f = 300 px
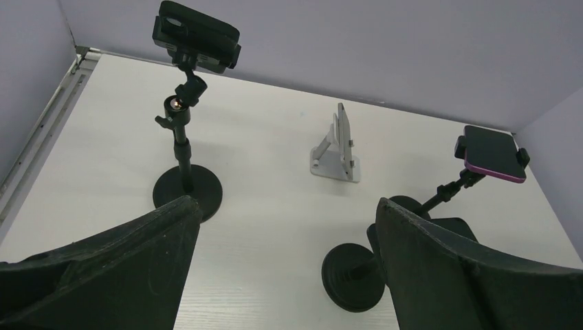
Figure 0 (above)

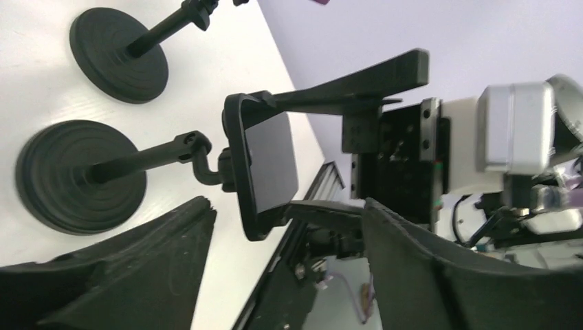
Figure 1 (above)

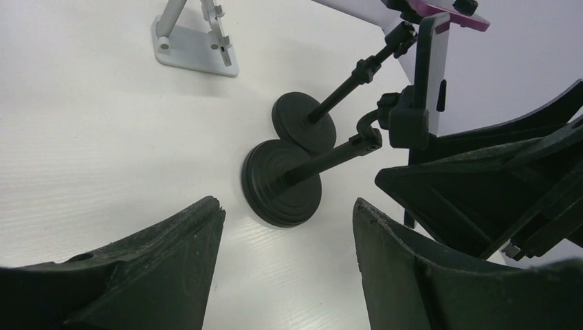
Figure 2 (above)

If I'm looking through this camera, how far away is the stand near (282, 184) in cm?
roughly 36.8 cm

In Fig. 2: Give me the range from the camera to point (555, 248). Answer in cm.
roughly 62.1 cm

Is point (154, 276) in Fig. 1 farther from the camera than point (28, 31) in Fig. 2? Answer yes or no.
no

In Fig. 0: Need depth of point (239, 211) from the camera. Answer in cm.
roughly 51.9 cm

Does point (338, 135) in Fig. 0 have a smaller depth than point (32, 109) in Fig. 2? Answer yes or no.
no

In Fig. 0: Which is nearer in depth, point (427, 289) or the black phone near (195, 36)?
point (427, 289)

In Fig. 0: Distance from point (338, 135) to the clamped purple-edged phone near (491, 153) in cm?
roughly 23.0 cm

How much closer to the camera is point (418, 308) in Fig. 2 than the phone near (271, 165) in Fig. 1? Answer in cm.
12.3 cm

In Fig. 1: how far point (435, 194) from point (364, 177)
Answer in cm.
roughly 6.9 cm

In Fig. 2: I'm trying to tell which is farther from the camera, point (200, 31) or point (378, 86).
point (378, 86)

